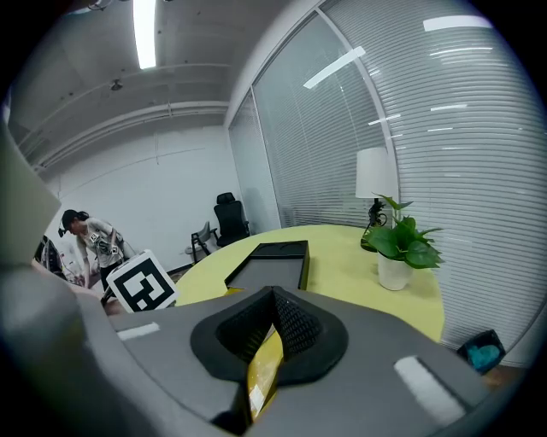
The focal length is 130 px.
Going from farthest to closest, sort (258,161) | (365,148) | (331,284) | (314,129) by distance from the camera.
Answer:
1. (258,161)
2. (314,129)
3. (365,148)
4. (331,284)

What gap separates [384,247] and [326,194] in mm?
717

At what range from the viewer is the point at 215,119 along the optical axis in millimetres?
2115

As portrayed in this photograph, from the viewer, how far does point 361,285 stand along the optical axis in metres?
0.29

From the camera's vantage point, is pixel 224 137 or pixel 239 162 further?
pixel 224 137

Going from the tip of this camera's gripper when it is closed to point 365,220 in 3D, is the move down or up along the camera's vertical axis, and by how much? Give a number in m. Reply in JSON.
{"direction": "up", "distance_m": 0.052}

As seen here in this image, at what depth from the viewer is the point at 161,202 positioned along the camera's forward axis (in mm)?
1819

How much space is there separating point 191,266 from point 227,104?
3.05 m

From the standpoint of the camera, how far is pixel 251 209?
6.842ft

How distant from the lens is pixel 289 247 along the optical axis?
0.45m

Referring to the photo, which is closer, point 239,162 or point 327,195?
point 327,195

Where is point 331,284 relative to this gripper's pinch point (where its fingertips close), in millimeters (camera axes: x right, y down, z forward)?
(171, 131, 223)

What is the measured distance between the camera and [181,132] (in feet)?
6.05

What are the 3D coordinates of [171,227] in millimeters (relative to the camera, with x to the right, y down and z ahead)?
(-1825, 125, 1943)

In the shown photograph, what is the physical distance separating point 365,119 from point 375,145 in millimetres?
155

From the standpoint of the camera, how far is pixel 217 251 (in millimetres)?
762

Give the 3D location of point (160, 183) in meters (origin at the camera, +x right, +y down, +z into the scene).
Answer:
(-1.987, -0.656, 1.780)

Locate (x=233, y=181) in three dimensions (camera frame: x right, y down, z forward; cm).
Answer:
(-78.9, -77.0, 241.6)

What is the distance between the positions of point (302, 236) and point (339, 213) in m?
0.32

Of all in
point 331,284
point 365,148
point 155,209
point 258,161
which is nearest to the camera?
point 331,284

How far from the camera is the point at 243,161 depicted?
1882 mm

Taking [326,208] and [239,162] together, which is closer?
[326,208]

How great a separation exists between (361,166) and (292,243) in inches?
15.15

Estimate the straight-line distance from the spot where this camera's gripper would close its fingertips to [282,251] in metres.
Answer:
0.34

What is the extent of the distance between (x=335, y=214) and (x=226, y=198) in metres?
1.95

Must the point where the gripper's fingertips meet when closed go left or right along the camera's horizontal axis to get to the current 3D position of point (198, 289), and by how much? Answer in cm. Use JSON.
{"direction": "left", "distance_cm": 27.3}

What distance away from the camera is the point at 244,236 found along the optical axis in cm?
203.6
